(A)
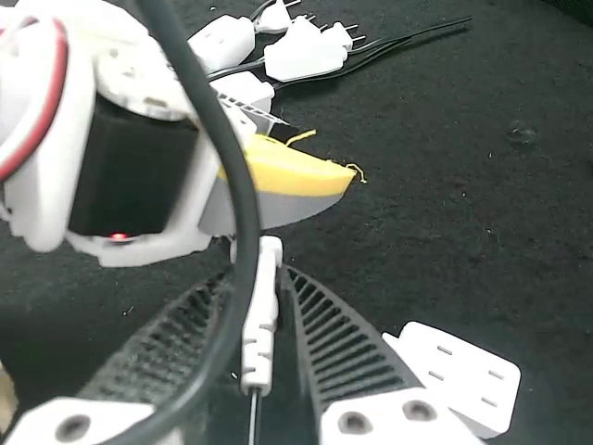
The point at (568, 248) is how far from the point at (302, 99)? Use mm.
184
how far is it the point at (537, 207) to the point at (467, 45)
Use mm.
156
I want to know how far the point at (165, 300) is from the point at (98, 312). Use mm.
31
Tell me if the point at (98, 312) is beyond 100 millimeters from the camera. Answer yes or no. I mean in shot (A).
yes
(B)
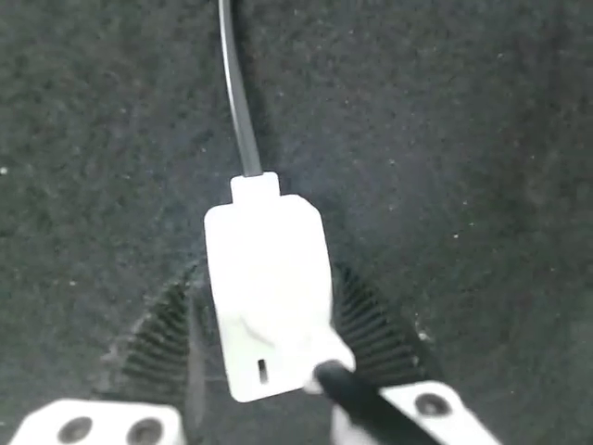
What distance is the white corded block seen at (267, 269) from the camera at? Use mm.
102
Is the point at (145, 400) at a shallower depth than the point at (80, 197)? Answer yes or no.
yes
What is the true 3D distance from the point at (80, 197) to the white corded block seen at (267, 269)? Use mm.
53
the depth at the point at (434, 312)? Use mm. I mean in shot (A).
207
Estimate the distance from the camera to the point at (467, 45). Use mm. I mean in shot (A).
335
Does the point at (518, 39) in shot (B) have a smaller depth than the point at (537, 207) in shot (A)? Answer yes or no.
yes
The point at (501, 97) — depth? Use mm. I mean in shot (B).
111
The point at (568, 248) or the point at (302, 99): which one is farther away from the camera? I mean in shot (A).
point at (302, 99)
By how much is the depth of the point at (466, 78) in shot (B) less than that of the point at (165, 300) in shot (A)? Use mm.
96
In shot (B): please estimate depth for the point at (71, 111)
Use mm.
103
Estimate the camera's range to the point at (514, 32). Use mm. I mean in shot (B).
105
